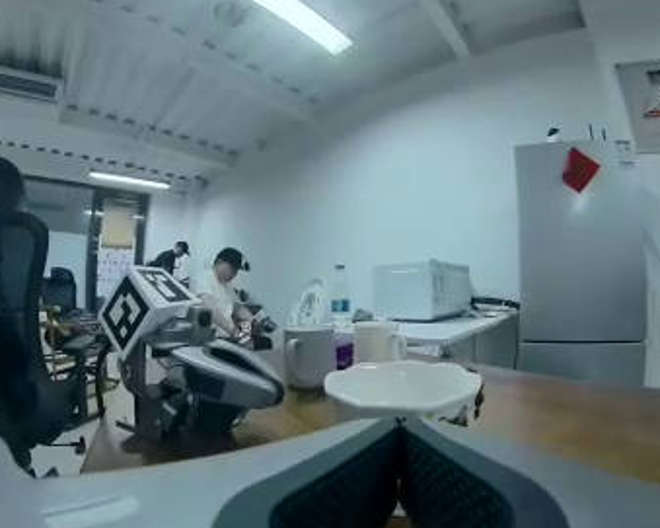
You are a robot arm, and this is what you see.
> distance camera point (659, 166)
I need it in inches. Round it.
32 inches
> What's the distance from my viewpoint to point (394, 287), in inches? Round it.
48 inches
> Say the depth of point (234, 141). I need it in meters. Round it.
4.02 meters
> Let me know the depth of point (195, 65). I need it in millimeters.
2196 millimeters
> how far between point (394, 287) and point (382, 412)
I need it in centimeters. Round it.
111 centimeters
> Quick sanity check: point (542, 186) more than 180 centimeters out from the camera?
no
